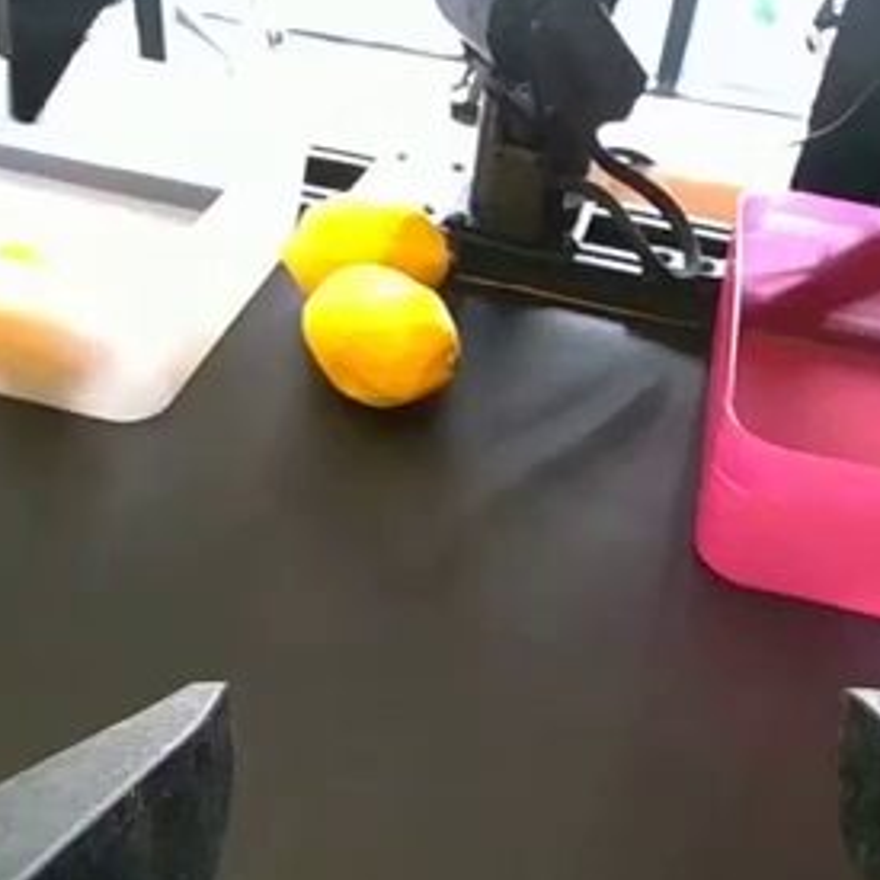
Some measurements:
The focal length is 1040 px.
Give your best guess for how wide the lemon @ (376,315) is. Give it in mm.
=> About 60 mm, judging by the image.
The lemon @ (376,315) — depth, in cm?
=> It's roughly 39.3 cm from the lens.
